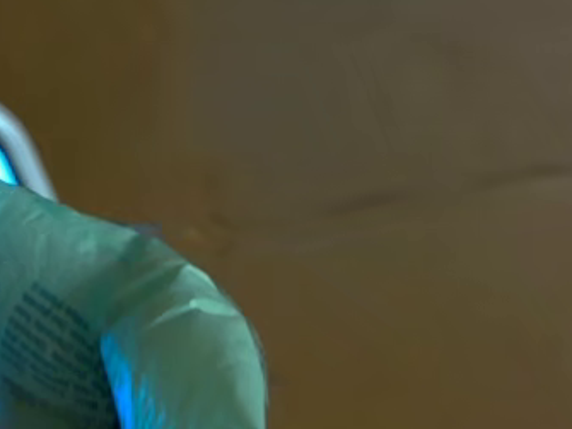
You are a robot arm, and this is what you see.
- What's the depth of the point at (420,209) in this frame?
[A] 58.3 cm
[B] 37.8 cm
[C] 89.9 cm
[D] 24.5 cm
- [D] 24.5 cm
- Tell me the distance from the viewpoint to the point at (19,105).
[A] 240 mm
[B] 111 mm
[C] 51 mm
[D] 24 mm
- [A] 240 mm
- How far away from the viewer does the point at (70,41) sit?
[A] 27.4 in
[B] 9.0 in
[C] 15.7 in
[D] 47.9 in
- [B] 9.0 in
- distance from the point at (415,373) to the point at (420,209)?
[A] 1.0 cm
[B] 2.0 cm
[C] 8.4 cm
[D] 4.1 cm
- [C] 8.4 cm
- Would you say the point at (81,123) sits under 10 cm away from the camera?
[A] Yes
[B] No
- [B] No
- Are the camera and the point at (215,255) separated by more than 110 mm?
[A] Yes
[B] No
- [A] Yes
